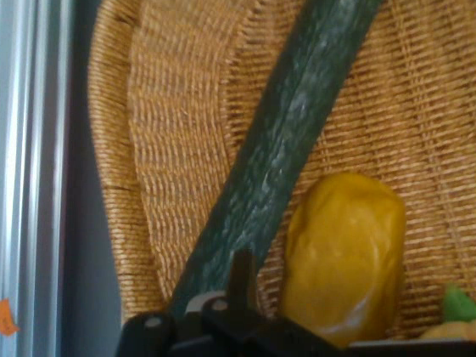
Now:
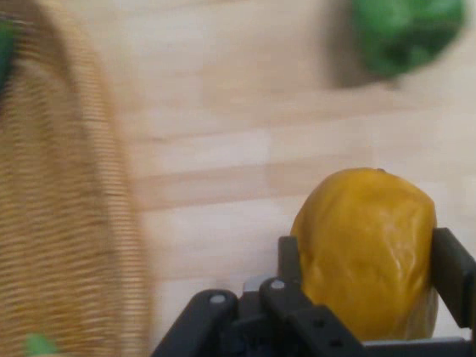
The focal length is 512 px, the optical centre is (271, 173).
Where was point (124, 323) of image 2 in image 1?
out of view
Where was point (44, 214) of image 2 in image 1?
[455, 130]
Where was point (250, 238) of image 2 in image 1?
out of view
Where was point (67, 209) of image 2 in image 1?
out of view
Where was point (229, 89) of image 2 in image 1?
out of view
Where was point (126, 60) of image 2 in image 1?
out of view
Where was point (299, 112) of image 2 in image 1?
out of view
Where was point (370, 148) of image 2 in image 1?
out of view
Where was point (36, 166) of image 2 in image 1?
[443, 67]
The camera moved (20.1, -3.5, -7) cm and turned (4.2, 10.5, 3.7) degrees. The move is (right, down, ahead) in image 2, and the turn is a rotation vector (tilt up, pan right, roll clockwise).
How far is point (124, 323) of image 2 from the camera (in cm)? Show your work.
Match in image 1: out of view, so can't triangulate
Depth ≈ 31.4 cm
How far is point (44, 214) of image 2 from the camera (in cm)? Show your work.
Match in image 1: (455, 130)
Lens distortion: small
Corrected for the turn = (455, 130) rotated by (-4.2, -10.5, -3.7) degrees = (352, 161)
Disparity in x = 352 - 44 = 308 px
Pixels from centre = 352 - 271 = 81 px
Depth = (focal length · move right - pixels from centre · move ahead) / disparity = (512 · 20.1 - 81 · (-7)) / 308 = (10291.2 - (-567)) / 308 = 10858.2 / 308 = 35.3 cm
